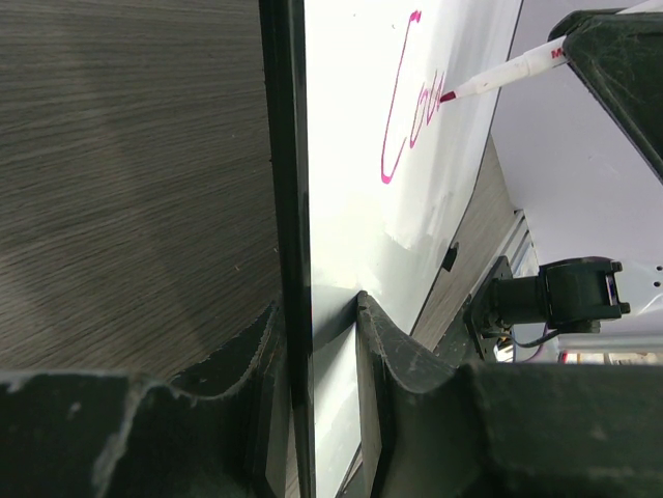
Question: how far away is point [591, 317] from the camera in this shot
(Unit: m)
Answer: It's 0.453 metres away.

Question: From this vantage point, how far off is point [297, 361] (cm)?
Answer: The depth is 11.7 centimetres.

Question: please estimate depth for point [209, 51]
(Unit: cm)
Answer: I'd estimate 25.8 centimetres.

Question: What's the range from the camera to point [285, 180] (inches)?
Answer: Looks like 3.3 inches.

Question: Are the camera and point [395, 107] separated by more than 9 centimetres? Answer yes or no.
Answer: Yes

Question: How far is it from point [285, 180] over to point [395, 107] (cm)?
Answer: About 6.4 centimetres.

